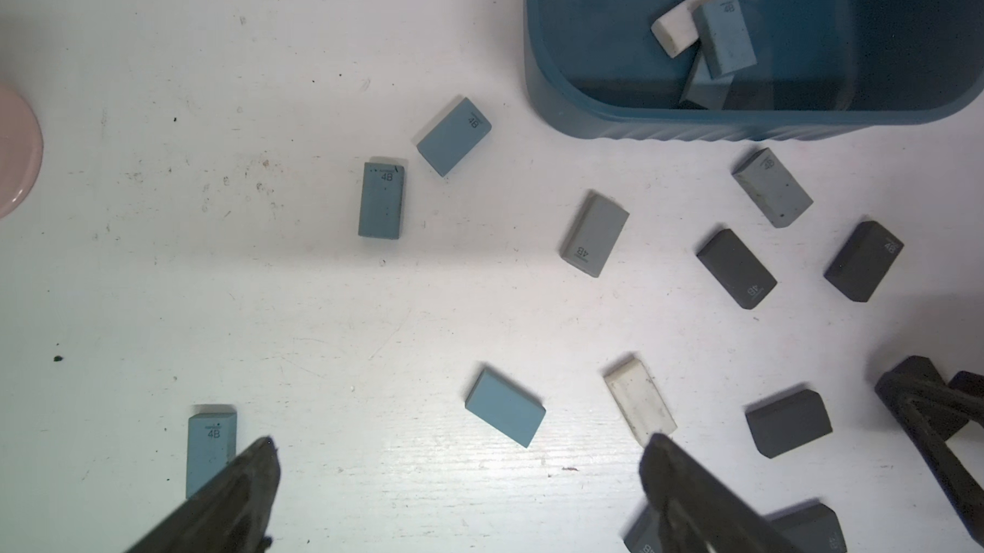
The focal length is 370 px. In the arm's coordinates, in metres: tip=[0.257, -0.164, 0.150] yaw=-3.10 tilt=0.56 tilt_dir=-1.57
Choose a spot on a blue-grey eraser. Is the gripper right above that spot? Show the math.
Blue-grey eraser: pixel (499, 403)
Going straight down, the gripper lands at: (458, 353)
Offset right in the image ≈ 0.024 m
Offset up in the image ≈ -0.027 m
Image right, in the arm's axes = (cos(yaw), sin(yaw)) = (cos(-3.10), sin(-3.10)) = (-0.999, -0.042)
Image up, in the arm's axes = (-sin(yaw), cos(yaw)) = (0.042, -0.999)
Move = offset right × image right + offset up × image up = 0.024 × (-0.999, -0.042) + (-0.027) × (0.042, -0.999) = (-0.025, 0.026) m
Target = tip + move = (0.257, -0.164) + (-0.025, 0.026) = (0.232, -0.138) m
Length of the move = √((-0.025)² + 0.026²) = 0.036 m
Lined up (within 0.02 m)? 0.036 ≥ 0.02, so no
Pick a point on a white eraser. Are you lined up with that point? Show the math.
White eraser: pixel (673, 28)
Going straight down, the gripper lands at: (458, 353)
Offset right in the image ≈ 0.139 m
Offset up in the image ≈ 0.194 m
Image right, in the arm's axes = (cos(yaw), sin(yaw)) = (cos(-3.10), sin(-3.10)) = (-0.999, -0.042)
Image up, in the arm's axes = (-sin(yaw), cos(yaw)) = (0.042, -0.999)
Move = offset right × image right + offset up × image up = 0.139 × (-0.999, -0.042) + 0.194 × (0.042, -0.999) = (-0.131, -0.200) m
Target = tip + move = (0.257, -0.164) + (-0.131, -0.200) = (0.126, -0.364) m
Length of the move = √((-0.131)² + (-0.200)²) = 0.239 m
Lined up (within 0.02 m)? 0.239 ≥ 0.02, so no
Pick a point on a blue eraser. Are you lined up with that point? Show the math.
Blue eraser: pixel (444, 146)
Going straight down, the gripper lands at: (458, 353)
Offset right in the image ≈ -0.009 m
Offset up in the image ≈ 0.123 m
Image right, in the arm's axes = (cos(yaw), sin(yaw)) = (cos(-3.10), sin(-3.10)) = (-0.999, -0.042)
Image up, in the arm's axes = (-sin(yaw), cos(yaw)) = (0.042, -0.999)
Move = offset right × image right + offset up × image up = -0.009 × (-0.999, -0.042) + 0.123 × (0.042, -0.999) = (0.014, -0.122) m
Target = tip + move = (0.257, -0.164) + (0.014, -0.122) = (0.271, -0.286) m
Length of the move = √(0.014² + (-0.122)²) = 0.123 m
Lined up (within 0.02 m)? 0.123 ≥ 0.02, so no
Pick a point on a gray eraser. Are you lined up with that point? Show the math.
Gray eraser: pixel (764, 178)
Going straight down, the gripper lands at: (458, 353)
Offset right in the image ≈ 0.197 m
Offset up in the image ≈ 0.104 m
Image right, in the arm's axes = (cos(yaw), sin(yaw)) = (cos(-3.10), sin(-3.10)) = (-0.999, -0.042)
Image up, in the arm's axes = (-sin(yaw), cos(yaw)) = (0.042, -0.999)
Move = offset right × image right + offset up × image up = 0.197 × (-0.999, -0.042) + 0.104 × (0.042, -0.999) = (-0.192, -0.112) m
Target = tip + move = (0.257, -0.164) + (-0.192, -0.112) = (0.065, -0.276) m
Length of the move = √((-0.192)² + (-0.112)²) = 0.222 m
Lined up (within 0.02 m)? 0.222 ≥ 0.02, so no
